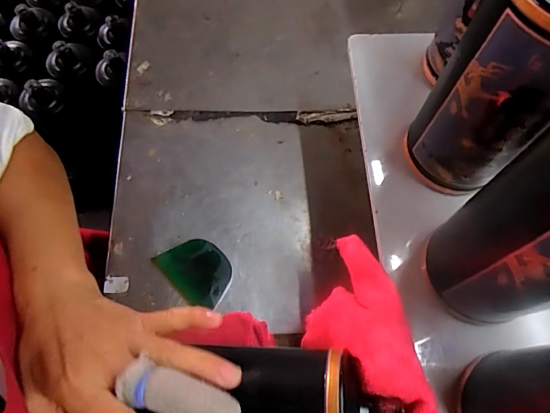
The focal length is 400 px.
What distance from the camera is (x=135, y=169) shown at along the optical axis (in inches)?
17.77

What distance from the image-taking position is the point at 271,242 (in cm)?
42.6

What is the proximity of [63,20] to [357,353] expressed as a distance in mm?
791

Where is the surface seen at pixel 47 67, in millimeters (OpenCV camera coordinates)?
(-398, -243, 697)

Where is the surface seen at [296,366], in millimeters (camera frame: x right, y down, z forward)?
(14, 103, 256)

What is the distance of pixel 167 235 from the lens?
1.385 feet

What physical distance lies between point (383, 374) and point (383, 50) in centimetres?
30.2

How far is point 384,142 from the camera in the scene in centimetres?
34.7

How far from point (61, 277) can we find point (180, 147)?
0.220 meters

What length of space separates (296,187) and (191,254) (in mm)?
140

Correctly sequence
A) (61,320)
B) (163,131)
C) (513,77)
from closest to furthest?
1. (513,77)
2. (61,320)
3. (163,131)

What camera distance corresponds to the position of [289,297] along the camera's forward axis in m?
0.399

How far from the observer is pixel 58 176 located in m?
0.357

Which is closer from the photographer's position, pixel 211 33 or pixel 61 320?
pixel 61 320

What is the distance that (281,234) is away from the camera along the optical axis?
0.430 m

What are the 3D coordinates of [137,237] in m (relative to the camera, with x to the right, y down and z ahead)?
(-0.145, 0.032, 0.419)

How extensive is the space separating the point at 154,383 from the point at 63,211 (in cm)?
18.3

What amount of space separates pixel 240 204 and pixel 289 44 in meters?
0.248

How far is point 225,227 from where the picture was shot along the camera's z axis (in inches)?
16.92

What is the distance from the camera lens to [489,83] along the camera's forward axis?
0.229 metres

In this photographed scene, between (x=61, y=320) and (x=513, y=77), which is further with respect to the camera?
(x=61, y=320)

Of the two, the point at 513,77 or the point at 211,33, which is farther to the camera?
the point at 211,33

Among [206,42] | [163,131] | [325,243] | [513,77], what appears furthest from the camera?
[206,42]
